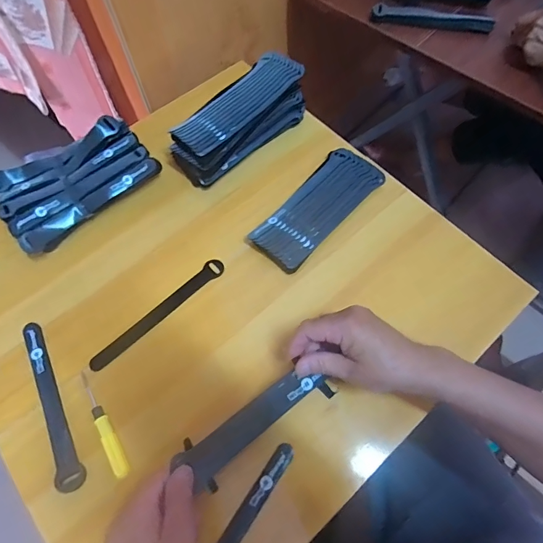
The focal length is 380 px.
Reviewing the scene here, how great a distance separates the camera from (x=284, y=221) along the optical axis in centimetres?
51.7

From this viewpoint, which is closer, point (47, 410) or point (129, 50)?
point (47, 410)

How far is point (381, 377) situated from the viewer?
0.37 metres

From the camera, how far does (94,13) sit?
0.55 meters

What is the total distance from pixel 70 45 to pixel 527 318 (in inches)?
46.16

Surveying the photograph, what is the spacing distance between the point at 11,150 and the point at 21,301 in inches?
57.92

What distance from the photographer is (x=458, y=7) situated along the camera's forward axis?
0.69m

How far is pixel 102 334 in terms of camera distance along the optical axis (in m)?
0.48

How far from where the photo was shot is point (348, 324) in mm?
373

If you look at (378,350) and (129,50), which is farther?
(129,50)

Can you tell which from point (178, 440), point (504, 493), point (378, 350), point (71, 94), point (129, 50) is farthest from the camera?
point (71, 94)

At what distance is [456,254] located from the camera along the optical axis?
0.52 meters

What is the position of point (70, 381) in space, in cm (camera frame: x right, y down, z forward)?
(-23.5, 12.9, 44.9)

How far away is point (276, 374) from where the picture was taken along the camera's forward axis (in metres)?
0.46

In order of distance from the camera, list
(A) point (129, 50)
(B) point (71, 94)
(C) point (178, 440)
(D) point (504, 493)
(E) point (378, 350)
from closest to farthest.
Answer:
(E) point (378, 350) < (C) point (178, 440) < (D) point (504, 493) < (A) point (129, 50) < (B) point (71, 94)

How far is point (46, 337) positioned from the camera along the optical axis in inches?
18.47

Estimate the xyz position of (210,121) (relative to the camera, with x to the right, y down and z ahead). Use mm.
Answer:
(-83, -204, 525)

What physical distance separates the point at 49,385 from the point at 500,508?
1.885 feet

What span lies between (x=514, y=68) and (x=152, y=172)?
1.878ft

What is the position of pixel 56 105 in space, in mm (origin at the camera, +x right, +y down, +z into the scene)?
(-390, -300, 696)

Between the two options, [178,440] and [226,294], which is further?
[226,294]

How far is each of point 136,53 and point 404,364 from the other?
0.58m

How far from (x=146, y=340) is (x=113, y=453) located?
12.8cm
